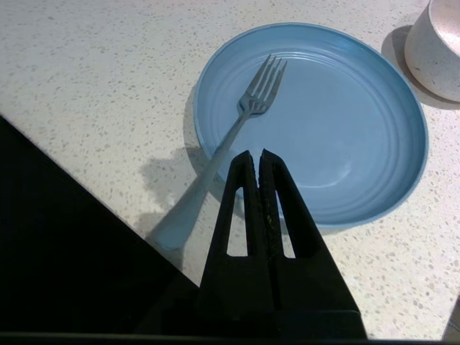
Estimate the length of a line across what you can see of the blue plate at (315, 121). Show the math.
Actual size ~ 19.5 cm
Opposite edges: (205, 67), (421, 174)
Apparent size = sqrt((421 - 205)**2 + (174 - 67)**2) = 241 px
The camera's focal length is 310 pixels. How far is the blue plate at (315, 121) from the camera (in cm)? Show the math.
Distance = focal length * actual size / apparent size = 310 * 19.5 / 241 = 25.1 cm
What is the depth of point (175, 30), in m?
0.305
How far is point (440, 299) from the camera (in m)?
0.237
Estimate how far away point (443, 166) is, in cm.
28.3
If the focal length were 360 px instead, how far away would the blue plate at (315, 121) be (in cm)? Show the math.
Distance = focal length * actual size / apparent size = 360 * 19.5 / 241 = 29.1 cm
